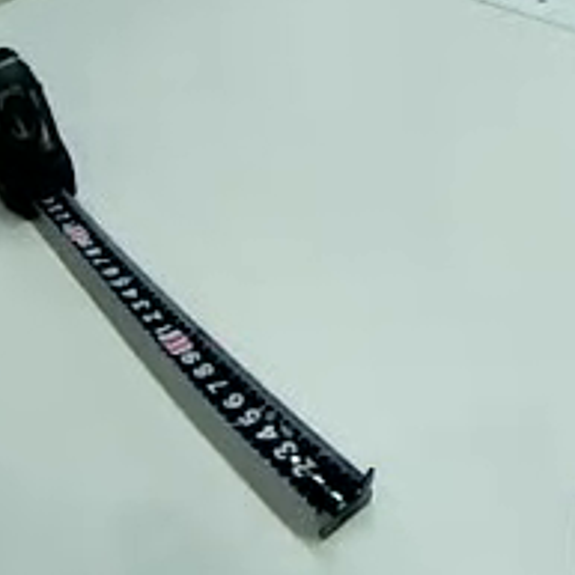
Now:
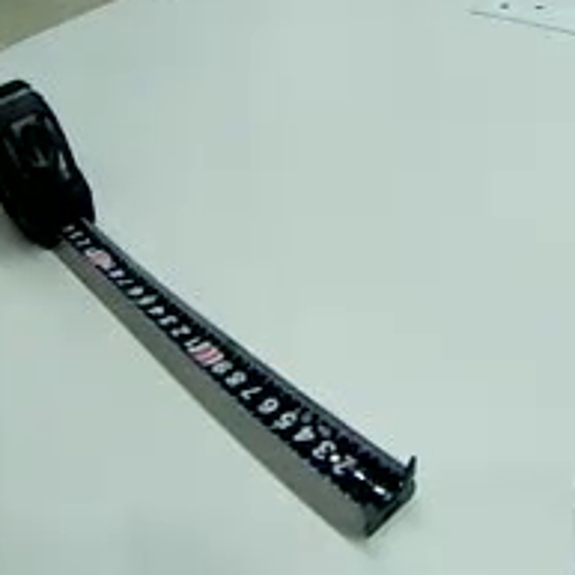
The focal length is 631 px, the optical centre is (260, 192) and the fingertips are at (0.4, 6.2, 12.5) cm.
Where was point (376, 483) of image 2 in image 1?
[333, 489]
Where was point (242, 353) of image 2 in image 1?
[211, 344]
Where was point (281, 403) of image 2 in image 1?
[246, 399]
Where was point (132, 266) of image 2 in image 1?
[109, 245]
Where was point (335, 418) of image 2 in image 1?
[297, 419]
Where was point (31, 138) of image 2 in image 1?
[14, 109]
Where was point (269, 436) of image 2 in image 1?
[232, 433]
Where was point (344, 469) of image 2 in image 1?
[303, 471]
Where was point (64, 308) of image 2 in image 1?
[40, 281]
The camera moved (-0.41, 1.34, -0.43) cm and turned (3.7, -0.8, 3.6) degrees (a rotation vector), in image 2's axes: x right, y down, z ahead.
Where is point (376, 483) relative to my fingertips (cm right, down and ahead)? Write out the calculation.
Same point in image 1: (333, 489)
Lens distortion: significant, but it mostly cancels in the depth
Corrected for the turn = (333, 489) rotated by (-3.7, 0.8, -3.6) degrees = (365, 535)
Parallax in y = 535 - 483 = 52 px
Pixels from centre = 535 - 192 = 343 px
Depth = (focal length · move down - pixels from centre · move ahead) / parallax = (631 · 1.34 - 343 · (-0.43)) / 52 = (845.54 - (-147.49)) / 52 = 993.03 / 52 = 19.1 cm
Right of the camera ≈ 3.9 cm
Down from the camera ≈ 9.7 cm
Offset = (right, down, depth) - fingertips = (3.9, 9.7, 19.1) - (0.4, 6.2, 12.5) = (3.5, 3.5, 6.6) cm
Would closing now pinch that exact spot? no
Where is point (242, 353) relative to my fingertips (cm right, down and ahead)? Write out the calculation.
Same point in image 1: (211, 344)
Lens distortion: small
Corrected for the turn = (211, 344) rotated by (-3.7, 0.8, -3.6) degrees = (230, 390)
Parallax in y = 390 - 353 = 37 px
Pixels from centre = 390 - 192 = 198 px
Depth = (focal length · move down - pixels from centre · move ahead) / parallax = (631 · 1.34 - 198 · (-0.43)) / 37 = (845.54 - (-85.14)) / 37 = 930.68 / 37 = 25.2 cm
Right of the camera ≈ -0.7 cm
Down from the camera ≈ 6.6 cm
Offset = (right, down, depth) - fingertips = (-0.7, 6.6, 25.2) - (0.4, 6.2, 12.5) = (-1.1, 0.4, 12.7) cm
Would closing now pinch that exact spot? no
